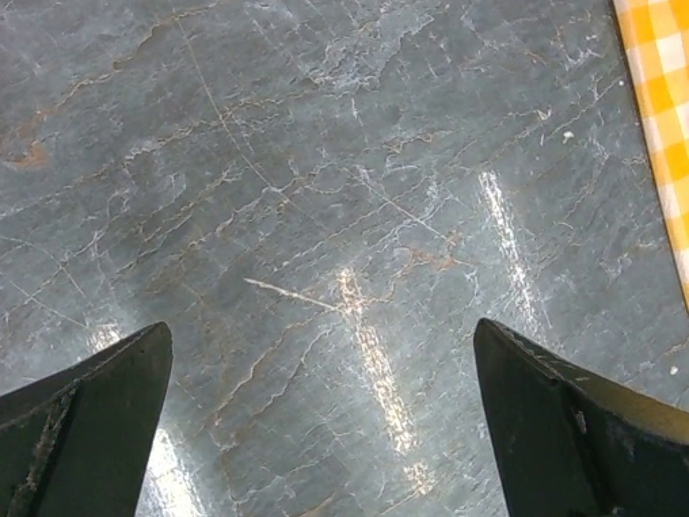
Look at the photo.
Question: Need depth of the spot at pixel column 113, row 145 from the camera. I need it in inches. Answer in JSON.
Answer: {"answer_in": 11.7}

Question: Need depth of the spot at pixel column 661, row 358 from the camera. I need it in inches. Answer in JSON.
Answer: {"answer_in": 16.4}

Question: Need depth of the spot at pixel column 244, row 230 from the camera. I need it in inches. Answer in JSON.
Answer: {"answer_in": 12.6}

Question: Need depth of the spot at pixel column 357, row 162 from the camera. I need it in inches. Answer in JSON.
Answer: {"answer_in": 13.4}

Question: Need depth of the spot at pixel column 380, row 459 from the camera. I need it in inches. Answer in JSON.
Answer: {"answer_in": 13.6}

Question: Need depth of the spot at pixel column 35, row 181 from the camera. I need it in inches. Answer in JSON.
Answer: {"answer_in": 11.2}

